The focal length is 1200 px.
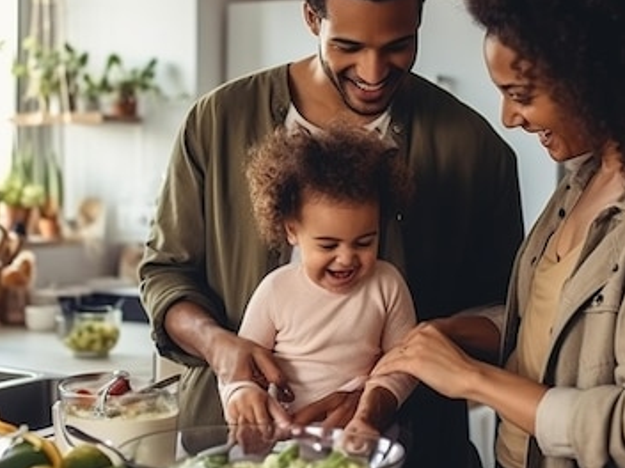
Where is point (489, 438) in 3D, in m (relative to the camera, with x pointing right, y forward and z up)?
(0.51, 3.44, -0.59)

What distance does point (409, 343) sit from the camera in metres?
1.55

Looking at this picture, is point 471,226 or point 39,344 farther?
point 39,344

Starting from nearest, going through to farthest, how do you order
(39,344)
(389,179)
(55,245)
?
(389,179)
(39,344)
(55,245)

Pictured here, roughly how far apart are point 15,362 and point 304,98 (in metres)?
1.32

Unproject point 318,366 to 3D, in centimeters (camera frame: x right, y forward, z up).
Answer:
(1, 184, -20)

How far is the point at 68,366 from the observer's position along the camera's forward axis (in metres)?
2.86

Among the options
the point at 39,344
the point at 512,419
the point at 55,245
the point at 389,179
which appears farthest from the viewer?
the point at 55,245

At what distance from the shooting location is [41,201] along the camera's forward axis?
3.84 metres

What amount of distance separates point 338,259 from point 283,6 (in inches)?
88.0

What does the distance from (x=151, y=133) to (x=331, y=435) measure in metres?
2.73

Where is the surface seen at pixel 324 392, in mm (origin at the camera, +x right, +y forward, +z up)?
(18, 1818, -239)

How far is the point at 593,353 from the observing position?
4.60 ft

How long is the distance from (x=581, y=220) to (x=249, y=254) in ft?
1.80

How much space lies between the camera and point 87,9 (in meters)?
4.03

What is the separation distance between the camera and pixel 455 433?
191cm

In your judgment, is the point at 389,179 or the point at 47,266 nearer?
the point at 389,179

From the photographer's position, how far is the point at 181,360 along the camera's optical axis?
190cm

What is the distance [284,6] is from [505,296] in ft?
7.20

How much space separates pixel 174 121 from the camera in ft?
12.8

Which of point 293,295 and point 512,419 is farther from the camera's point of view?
point 293,295

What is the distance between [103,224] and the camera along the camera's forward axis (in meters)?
3.96

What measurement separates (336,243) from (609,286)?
0.51 metres
